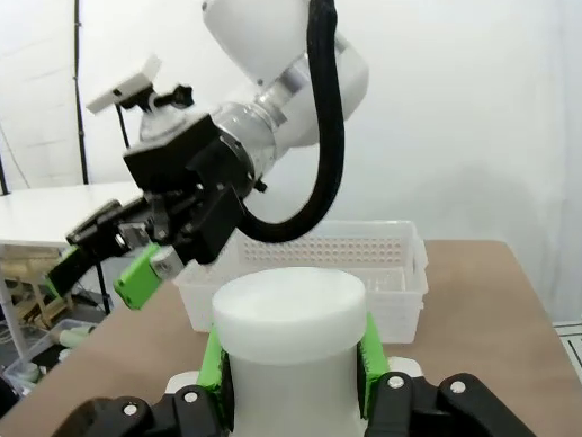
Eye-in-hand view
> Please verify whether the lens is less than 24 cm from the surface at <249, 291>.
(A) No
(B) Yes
B
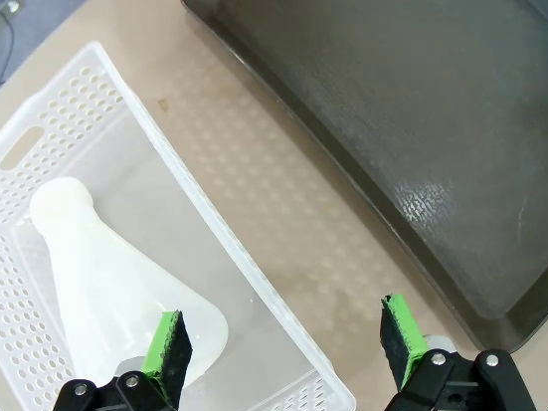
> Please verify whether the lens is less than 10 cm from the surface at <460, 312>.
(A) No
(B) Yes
A
